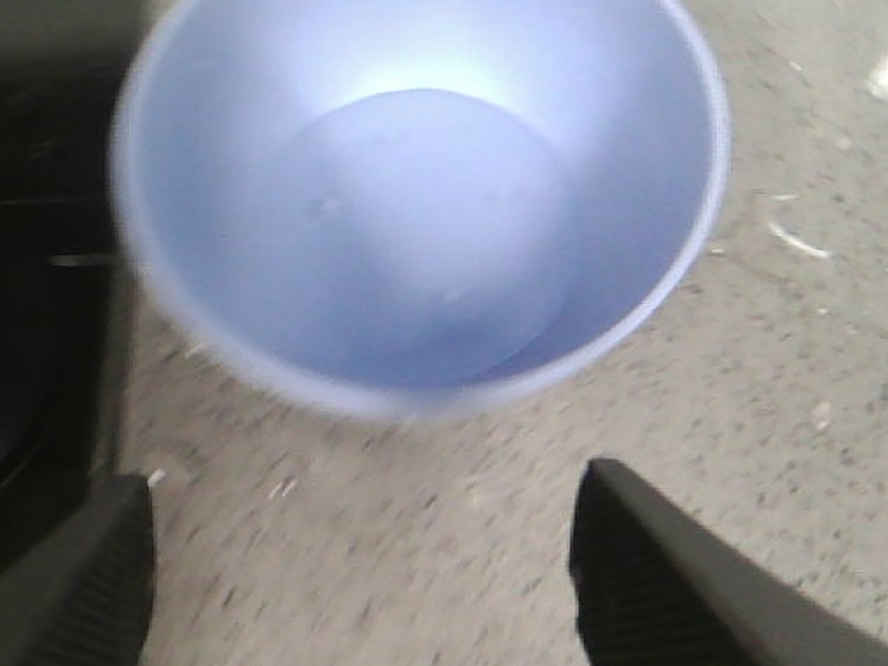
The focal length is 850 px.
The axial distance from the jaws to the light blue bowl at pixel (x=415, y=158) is 0.185 m.
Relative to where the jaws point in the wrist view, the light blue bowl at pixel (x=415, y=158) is 0.014 m up.
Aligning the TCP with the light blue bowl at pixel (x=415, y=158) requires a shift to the right.
